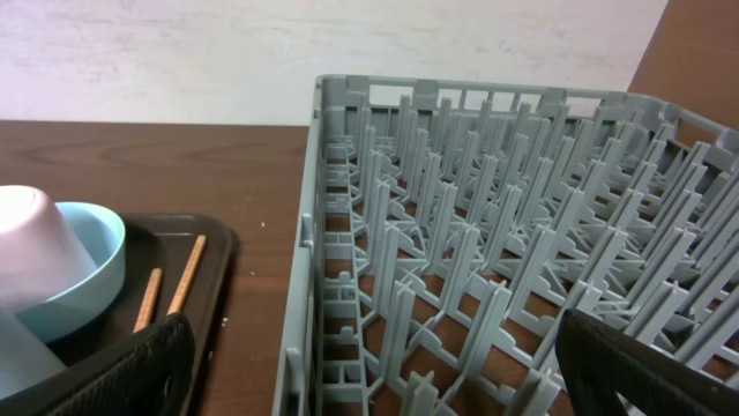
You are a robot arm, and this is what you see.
[request] Is the bowl at <54, 317> positioned to the left or right of the gripper in this frame?
[reply] left
[request] Distance from the jaw tips to the bowl at <54, 317> along the approach axis?
[reply] 4.7 in
